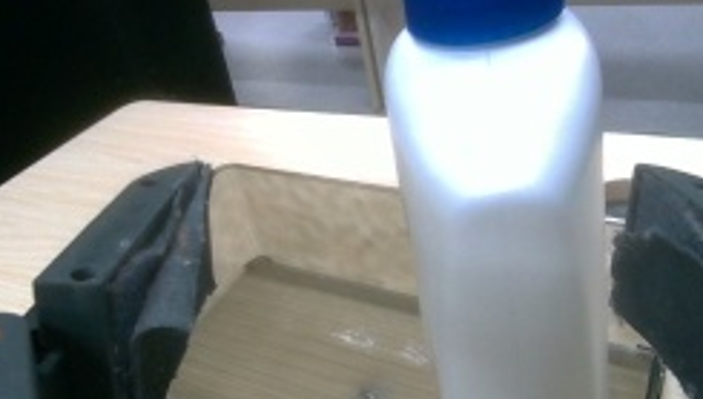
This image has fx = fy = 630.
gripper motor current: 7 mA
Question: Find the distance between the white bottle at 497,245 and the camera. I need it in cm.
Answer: 12.3

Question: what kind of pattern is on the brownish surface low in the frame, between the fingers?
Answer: It has fine, streaky lines like wood grain, with a few whitish glints.

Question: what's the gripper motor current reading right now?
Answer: The gripper motor current reads 7 mA.

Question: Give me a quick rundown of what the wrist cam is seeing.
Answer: A white bottle with a blue cap stands in the foreground, right of center, between two dark gripper fingers. Behind it is a light wood-look tabletop, with a brownish, see-through-looking panel or container between the fingers. The background is blurry, with a black area at the upper left and grey surfaces further back.

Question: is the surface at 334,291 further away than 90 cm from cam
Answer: no

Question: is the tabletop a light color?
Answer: Yes, light wood tone.

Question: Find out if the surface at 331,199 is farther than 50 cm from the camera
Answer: no

